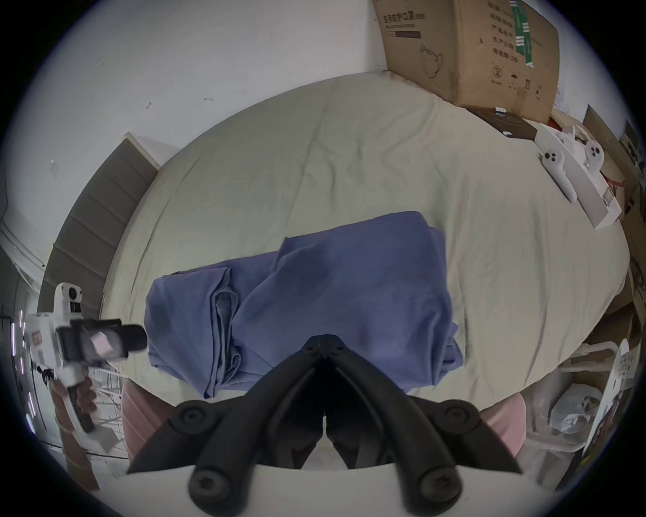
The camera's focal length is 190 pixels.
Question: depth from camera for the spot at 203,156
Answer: roughly 541 millimetres

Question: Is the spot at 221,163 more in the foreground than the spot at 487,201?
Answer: no

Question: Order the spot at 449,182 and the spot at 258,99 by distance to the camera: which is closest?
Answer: the spot at 449,182

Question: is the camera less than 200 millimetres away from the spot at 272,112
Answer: no

